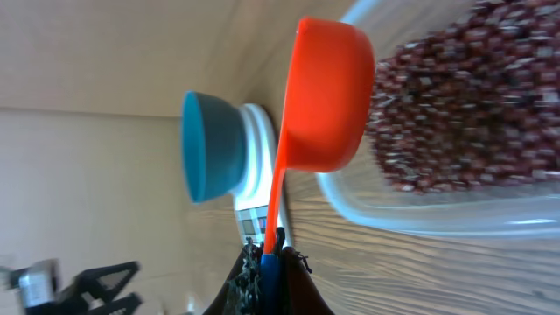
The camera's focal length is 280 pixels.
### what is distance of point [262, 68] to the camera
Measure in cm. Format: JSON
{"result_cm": 43.3}

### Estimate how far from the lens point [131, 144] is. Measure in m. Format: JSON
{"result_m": 1.065}

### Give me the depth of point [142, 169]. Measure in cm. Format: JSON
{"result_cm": 107.8}

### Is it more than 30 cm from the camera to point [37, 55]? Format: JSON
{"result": true}

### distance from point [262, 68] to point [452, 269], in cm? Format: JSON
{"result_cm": 35.2}

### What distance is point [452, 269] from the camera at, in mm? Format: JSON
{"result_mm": 183}

